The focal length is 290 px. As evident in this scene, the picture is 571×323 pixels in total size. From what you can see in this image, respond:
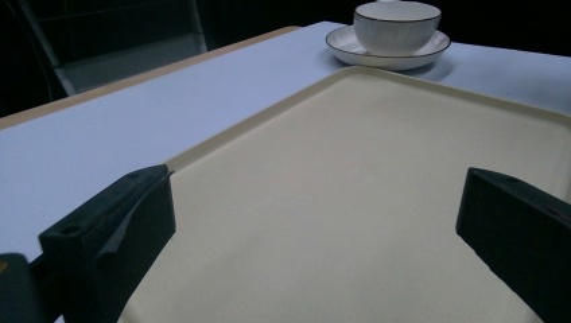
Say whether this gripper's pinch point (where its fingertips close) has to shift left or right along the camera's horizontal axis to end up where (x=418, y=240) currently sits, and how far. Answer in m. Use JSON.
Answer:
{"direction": "right", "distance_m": 0.079}

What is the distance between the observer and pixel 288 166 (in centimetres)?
26.1

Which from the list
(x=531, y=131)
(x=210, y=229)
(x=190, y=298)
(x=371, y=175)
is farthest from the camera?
(x=531, y=131)

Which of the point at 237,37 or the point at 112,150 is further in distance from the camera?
the point at 237,37

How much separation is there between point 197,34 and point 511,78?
1671 mm

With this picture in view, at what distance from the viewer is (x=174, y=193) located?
0.786ft

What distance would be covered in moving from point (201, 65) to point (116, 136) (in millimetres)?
216

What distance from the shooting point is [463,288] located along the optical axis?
16.7cm

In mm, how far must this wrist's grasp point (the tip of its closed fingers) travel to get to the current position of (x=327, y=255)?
93

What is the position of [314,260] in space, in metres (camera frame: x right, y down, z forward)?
(0.018, 0.063, 0.185)

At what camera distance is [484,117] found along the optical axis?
1.013ft

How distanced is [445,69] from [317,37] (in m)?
0.260

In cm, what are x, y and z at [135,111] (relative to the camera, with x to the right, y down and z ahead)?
(-18.6, -6.3, 36.0)

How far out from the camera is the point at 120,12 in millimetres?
1409

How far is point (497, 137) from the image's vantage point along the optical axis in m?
0.280

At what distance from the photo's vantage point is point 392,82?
38.1cm

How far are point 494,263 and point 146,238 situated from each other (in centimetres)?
8.9

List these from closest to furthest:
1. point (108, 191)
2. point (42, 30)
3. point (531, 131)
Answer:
1. point (108, 191)
2. point (531, 131)
3. point (42, 30)

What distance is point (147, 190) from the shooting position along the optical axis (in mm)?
75

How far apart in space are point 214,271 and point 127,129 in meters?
0.222

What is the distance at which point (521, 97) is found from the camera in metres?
0.347

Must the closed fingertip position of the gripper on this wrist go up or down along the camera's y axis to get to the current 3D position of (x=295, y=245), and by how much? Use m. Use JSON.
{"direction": "down", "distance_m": 0.049}

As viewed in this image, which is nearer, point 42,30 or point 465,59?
point 465,59

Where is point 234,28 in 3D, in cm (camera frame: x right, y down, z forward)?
(-27.7, -72.8, 159.4)

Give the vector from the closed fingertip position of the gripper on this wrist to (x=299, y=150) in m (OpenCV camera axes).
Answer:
(0.004, -0.019, 0.166)

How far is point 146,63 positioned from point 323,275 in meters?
1.734

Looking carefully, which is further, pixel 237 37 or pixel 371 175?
pixel 237 37
